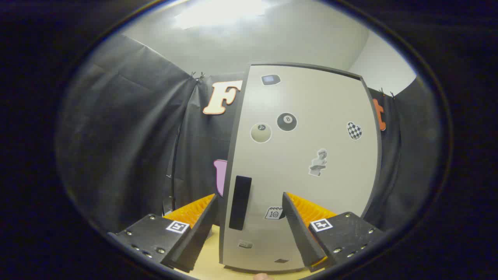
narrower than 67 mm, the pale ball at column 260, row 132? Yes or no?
Yes.

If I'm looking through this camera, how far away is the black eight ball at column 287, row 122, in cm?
~25 cm.

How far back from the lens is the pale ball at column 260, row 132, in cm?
~25 cm.

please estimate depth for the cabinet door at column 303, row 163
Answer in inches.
~9 in.

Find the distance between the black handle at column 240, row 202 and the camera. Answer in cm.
~23 cm.

